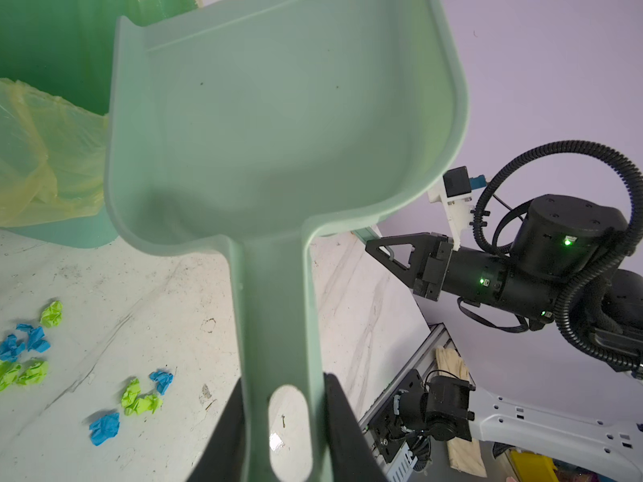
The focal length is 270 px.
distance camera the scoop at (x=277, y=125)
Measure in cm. roughly 13.6 centimeters
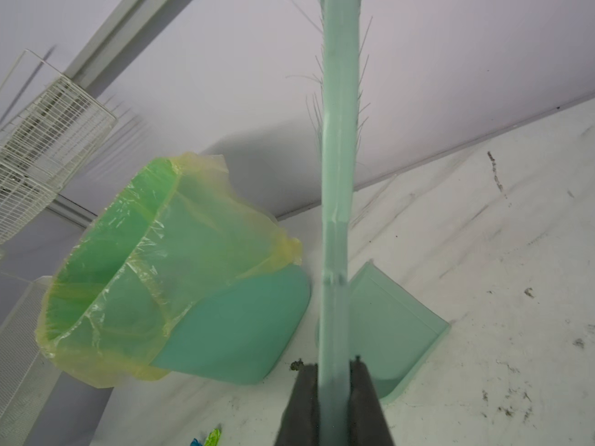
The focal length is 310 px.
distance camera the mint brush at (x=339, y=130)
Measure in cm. roughly 8.2 centimeters
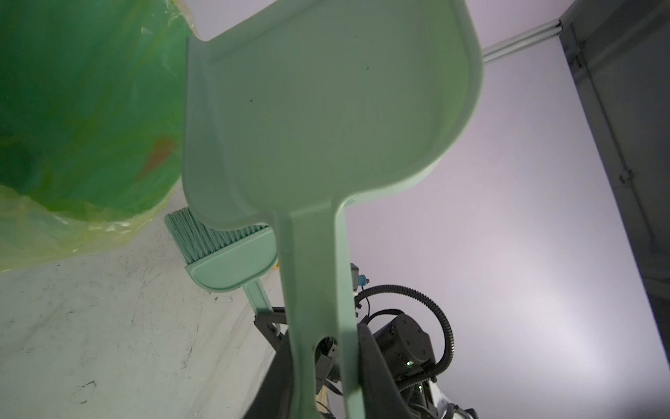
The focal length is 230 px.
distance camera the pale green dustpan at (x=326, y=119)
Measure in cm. roughly 12.6 centimeters
